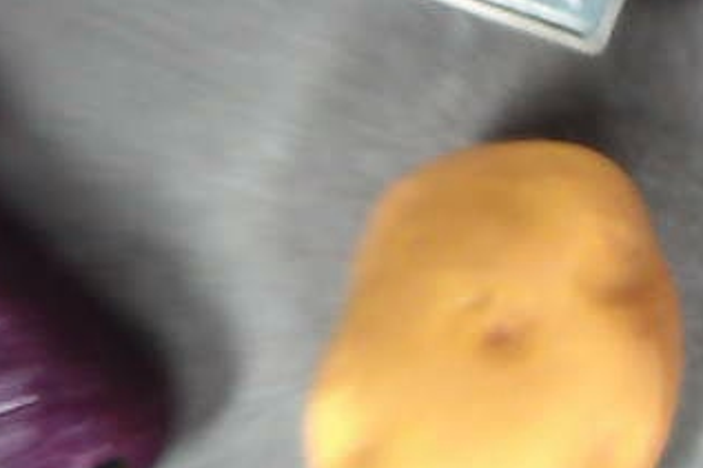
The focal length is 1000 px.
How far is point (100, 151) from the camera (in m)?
0.221
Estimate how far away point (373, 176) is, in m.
0.212
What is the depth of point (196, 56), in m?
0.215
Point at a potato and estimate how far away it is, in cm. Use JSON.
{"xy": [488, 418], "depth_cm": 15.3}
